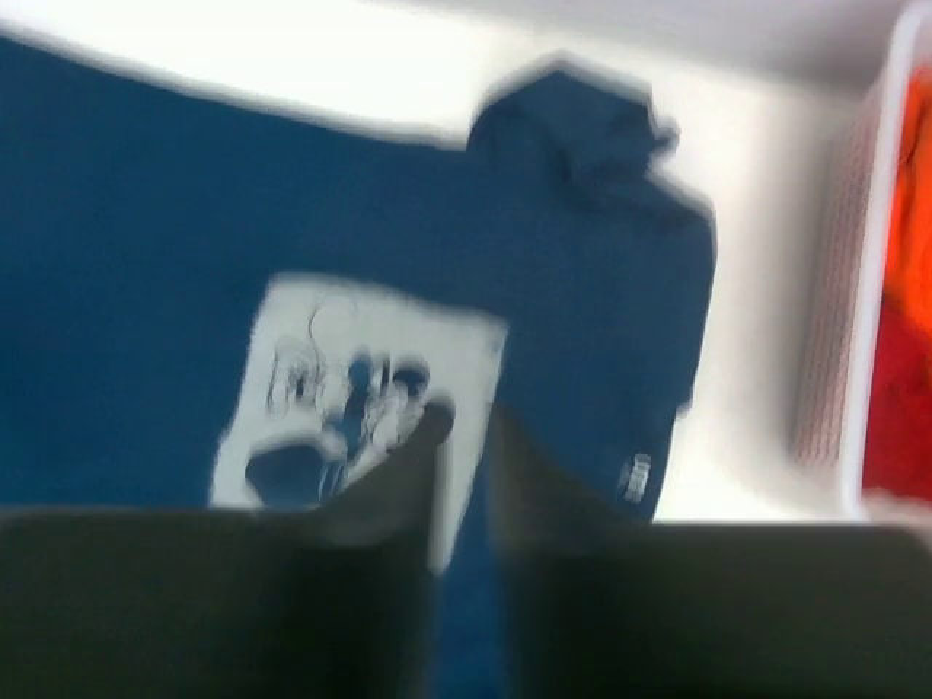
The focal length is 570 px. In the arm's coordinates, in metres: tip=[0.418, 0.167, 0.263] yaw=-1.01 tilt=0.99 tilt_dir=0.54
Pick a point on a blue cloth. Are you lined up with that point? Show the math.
Blue cloth: pixel (156, 204)
Where the gripper would land, going straight down: (456, 420)
Error right in the image: about -0.218 m
Error up in the image: about 0.157 m
Image right, in the arm's axes = (cos(yaw), sin(yaw)) = (cos(-1.01), sin(-1.01)) = (0.532, -0.847)
Image up, in the arm's axes = (-sin(yaw), cos(yaw)) = (0.847, 0.532)
Move = error right * image right + error up * image up = -0.218 * (0.532, -0.847) + 0.157 * (0.847, 0.532) = (0.017, 0.268) m
Target = tip + move = (0.418, 0.167) + (0.017, 0.268) = (0.435, 0.435) m
Distance to move = sqrt(0.017^2 + 0.268^2) = 0.269 m
Lined up (within 0.02 m)? 0.269 >= 0.02, so no
